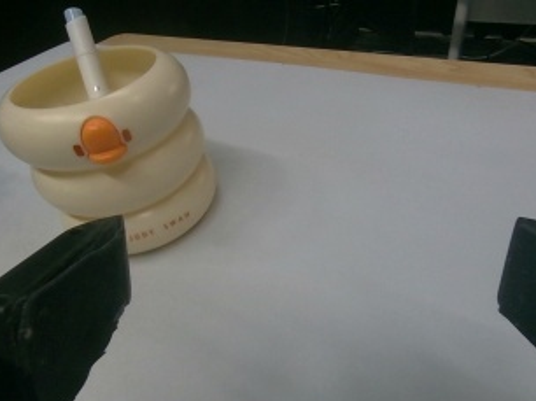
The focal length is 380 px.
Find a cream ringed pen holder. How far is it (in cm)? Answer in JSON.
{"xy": [111, 147], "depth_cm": 17.8}
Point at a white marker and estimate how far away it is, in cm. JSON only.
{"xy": [77, 25], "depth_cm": 21.8}
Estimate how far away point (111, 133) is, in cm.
17.5
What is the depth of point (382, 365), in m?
0.169
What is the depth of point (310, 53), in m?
0.490
